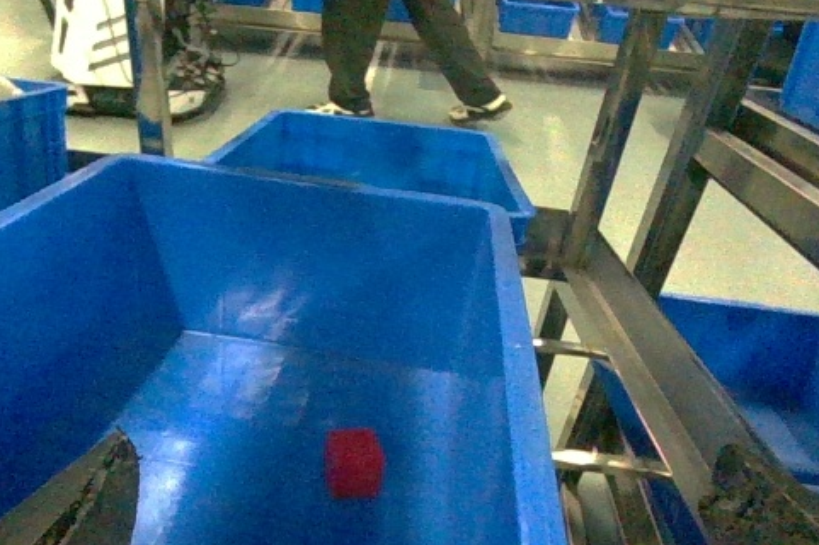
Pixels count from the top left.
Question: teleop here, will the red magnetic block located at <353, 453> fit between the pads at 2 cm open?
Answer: No.

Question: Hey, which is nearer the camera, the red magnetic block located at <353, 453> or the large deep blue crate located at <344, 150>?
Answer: The red magnetic block.

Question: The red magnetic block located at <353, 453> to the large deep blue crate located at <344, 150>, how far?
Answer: Roughly 626 mm.

